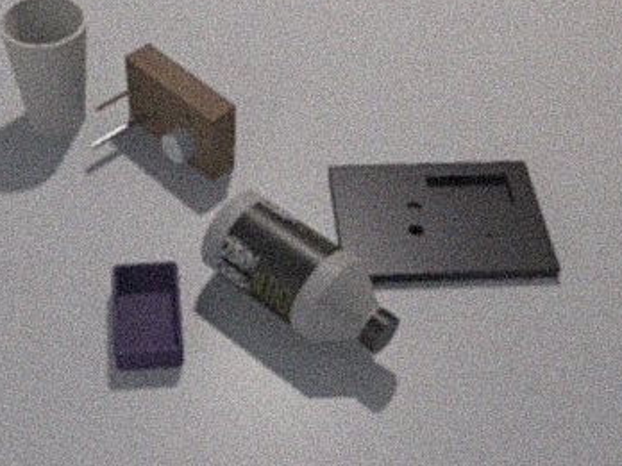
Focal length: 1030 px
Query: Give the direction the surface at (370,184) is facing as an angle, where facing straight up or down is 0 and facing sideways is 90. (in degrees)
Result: 0 degrees
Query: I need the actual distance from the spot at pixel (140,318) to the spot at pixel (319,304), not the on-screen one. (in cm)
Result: 13.6 cm
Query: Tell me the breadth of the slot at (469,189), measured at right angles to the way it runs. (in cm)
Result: 3.3 cm
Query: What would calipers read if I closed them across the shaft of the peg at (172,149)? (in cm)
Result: 2.6 cm
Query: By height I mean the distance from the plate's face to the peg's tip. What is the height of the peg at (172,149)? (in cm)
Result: 1.5 cm
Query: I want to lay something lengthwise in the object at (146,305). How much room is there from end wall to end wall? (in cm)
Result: 7.3 cm
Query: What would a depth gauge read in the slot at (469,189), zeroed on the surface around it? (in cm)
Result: 0.9 cm
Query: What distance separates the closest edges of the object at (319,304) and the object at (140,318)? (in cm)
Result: 1.8 cm
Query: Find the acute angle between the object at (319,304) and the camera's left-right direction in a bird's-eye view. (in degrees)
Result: 39 degrees
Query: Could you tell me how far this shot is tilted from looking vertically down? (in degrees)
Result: 41 degrees
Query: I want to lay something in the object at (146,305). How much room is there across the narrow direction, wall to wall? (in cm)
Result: 4.3 cm
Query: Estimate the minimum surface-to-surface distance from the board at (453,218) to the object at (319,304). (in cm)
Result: 1.2 cm
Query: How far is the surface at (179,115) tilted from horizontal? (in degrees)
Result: 90 degrees
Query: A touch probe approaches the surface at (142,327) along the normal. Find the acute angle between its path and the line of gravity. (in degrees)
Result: 0 degrees
